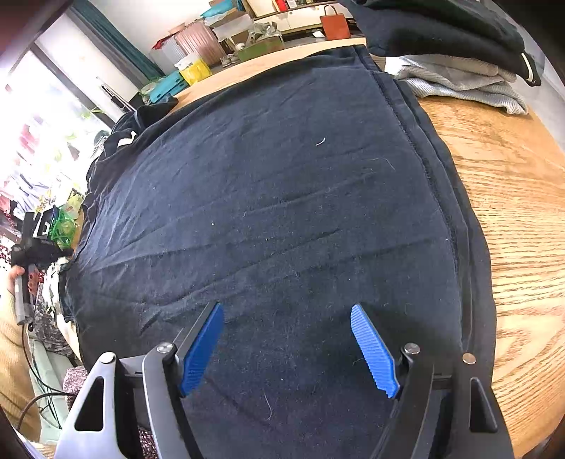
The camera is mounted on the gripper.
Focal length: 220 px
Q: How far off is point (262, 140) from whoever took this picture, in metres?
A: The depth of point (262, 140) is 0.203 metres.
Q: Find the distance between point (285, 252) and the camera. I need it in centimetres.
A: The estimated depth of point (285, 252) from the camera is 14.7 centimetres.
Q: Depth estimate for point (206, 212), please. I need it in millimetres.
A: Point (206, 212) lies at roughly 190 millimetres from the camera.
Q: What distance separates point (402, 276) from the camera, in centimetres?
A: Along the camera's viewing axis, point (402, 276) is 11.3 centimetres out.
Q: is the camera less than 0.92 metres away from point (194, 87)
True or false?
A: true
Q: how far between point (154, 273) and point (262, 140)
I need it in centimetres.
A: Between point (154, 273) and point (262, 140), the distance is 17.3 centimetres.
